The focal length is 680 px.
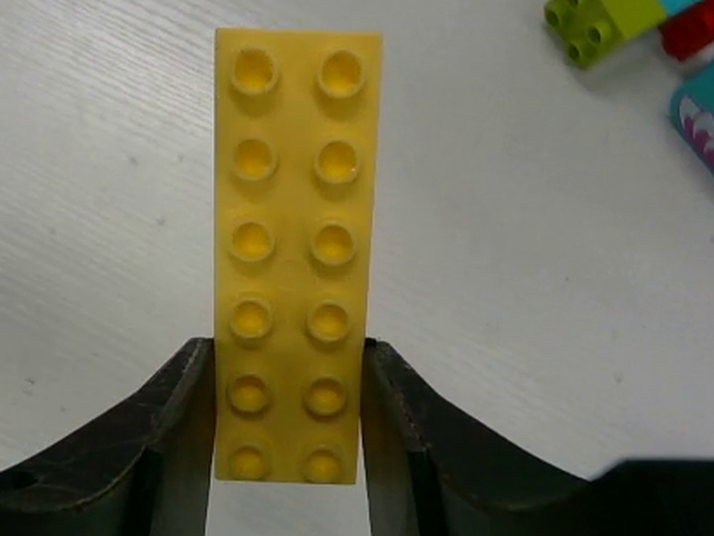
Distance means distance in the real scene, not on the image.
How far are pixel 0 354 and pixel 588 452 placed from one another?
0.217 metres

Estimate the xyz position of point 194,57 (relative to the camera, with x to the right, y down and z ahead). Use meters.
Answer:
(-0.062, -0.080, 0.251)

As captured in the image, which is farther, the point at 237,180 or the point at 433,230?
the point at 433,230

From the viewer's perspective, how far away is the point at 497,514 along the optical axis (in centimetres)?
4.7

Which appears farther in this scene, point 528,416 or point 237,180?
point 528,416

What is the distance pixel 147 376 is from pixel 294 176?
0.136 metres

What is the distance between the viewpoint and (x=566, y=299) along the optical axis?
0.267 m

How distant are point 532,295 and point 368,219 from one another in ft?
0.482

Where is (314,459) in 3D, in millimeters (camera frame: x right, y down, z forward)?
(-9, 40, 144)

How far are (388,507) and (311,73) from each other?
0.077m

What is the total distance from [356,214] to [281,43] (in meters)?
0.035

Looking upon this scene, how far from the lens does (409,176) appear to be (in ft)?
0.855

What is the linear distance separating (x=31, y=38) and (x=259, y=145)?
0.165 m

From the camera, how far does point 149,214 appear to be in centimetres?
24.3

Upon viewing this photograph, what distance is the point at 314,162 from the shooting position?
0.128 meters

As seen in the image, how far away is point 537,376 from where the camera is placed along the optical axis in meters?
0.261

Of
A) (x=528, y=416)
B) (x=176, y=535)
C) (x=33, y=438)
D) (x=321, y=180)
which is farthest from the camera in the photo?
(x=528, y=416)

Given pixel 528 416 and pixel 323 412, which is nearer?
pixel 323 412

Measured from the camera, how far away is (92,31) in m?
0.245

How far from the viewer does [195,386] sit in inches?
4.50

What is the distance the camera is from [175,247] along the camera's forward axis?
243 millimetres

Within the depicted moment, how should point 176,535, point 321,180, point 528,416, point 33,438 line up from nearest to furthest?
point 176,535 → point 321,180 → point 33,438 → point 528,416

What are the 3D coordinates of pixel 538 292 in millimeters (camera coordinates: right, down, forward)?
(68, 9, 265)
